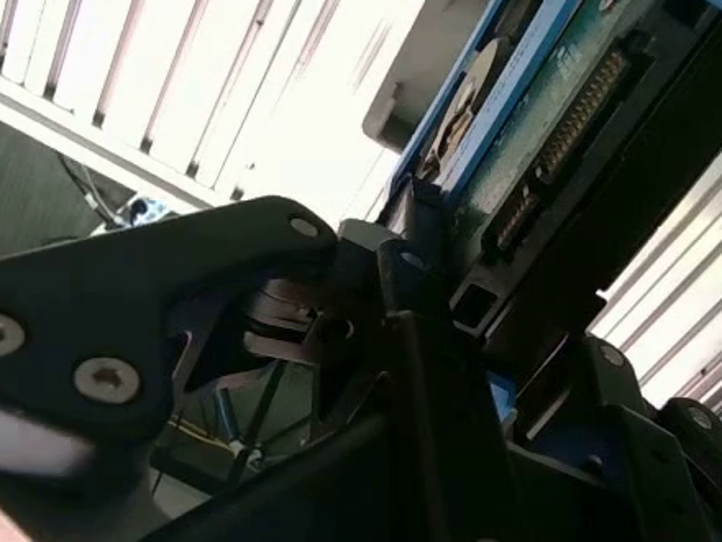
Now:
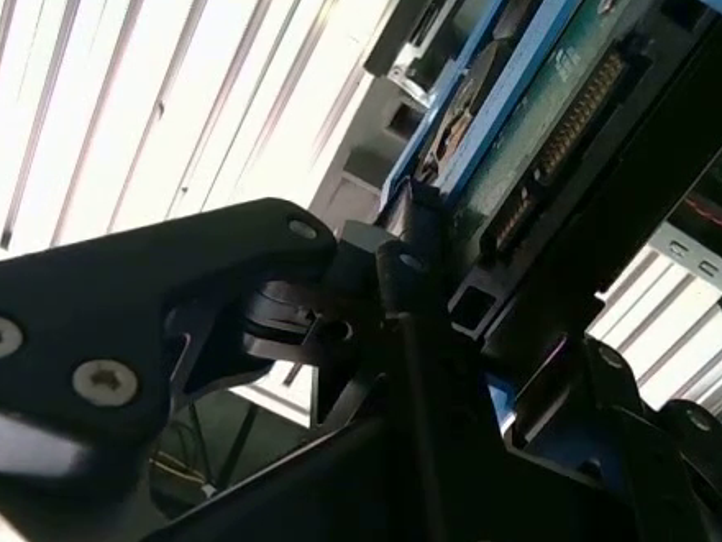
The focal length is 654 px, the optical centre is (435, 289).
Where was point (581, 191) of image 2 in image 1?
moved
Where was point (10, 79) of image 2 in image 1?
out of view
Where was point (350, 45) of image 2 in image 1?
out of view
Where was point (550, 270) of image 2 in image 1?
moved
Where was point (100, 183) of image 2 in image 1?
[164, 12]
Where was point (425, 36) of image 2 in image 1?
out of view
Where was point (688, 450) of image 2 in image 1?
on the gripper
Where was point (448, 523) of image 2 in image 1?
on the gripper
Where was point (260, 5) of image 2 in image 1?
out of view
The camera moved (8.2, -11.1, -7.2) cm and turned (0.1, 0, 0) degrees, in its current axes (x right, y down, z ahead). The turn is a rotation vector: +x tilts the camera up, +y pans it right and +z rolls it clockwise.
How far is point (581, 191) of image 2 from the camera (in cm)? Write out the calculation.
Match in image 1: it moved, so can't triangulate
Depth ~ 11.6 cm
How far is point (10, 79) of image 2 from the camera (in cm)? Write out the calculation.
Match in image 1: out of view, so can't triangulate
Depth ~ 49.7 cm
